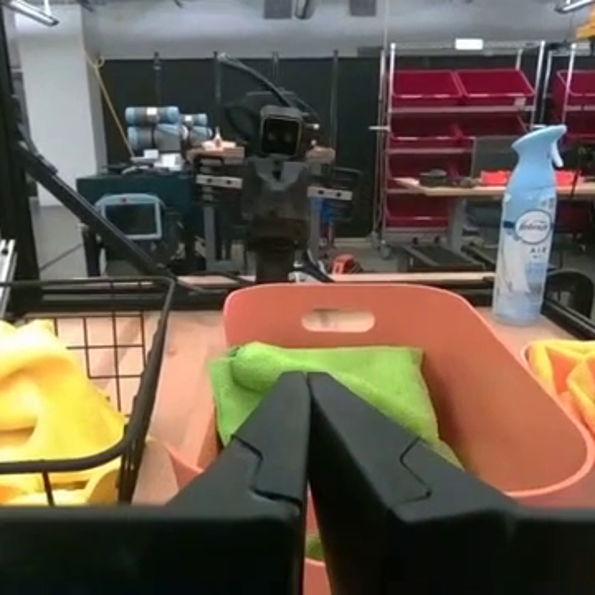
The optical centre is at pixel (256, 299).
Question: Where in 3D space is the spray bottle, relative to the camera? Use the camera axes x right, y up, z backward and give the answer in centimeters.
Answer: (32.2, 11.8, -63.6)

